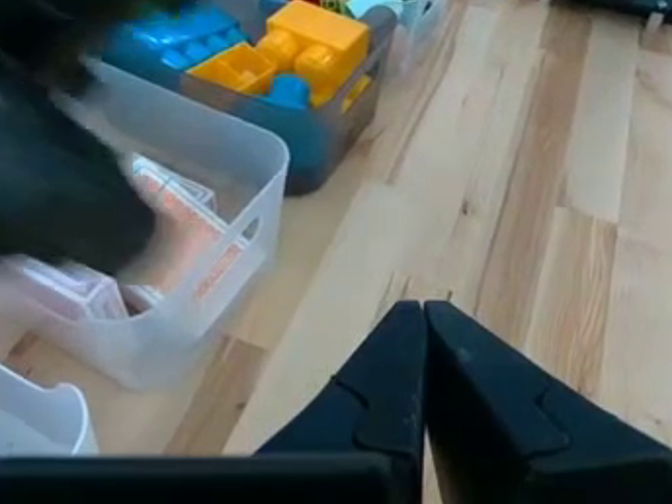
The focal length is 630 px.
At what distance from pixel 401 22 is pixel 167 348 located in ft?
0.97

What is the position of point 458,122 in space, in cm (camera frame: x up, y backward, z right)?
(10.2, -48.6, 9.6)

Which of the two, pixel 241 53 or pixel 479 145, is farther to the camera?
pixel 479 145

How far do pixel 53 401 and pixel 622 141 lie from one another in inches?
16.74

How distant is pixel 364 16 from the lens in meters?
0.47

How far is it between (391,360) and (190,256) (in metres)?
0.28

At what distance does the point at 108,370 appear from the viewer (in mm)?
331

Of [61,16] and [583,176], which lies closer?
[61,16]

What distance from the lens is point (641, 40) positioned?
1.872 ft

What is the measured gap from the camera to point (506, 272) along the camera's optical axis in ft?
1.29

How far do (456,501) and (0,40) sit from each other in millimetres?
171

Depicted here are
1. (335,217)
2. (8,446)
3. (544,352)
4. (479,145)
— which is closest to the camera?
(8,446)

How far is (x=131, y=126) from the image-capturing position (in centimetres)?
43.1

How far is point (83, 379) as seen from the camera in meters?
0.34

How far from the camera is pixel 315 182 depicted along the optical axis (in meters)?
0.43

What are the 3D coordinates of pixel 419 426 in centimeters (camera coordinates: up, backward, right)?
(-1.8, -6.5, 0.9)

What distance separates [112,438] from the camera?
0.32 m

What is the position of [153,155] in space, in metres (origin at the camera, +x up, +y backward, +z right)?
(0.066, -0.434, -0.123)

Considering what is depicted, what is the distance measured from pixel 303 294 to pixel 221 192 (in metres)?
0.09

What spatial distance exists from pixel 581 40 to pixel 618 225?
23.1cm

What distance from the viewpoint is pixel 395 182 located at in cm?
44.1

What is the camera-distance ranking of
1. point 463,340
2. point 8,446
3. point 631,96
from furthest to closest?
point 631,96 > point 8,446 > point 463,340

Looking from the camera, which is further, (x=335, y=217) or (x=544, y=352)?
(x=335, y=217)
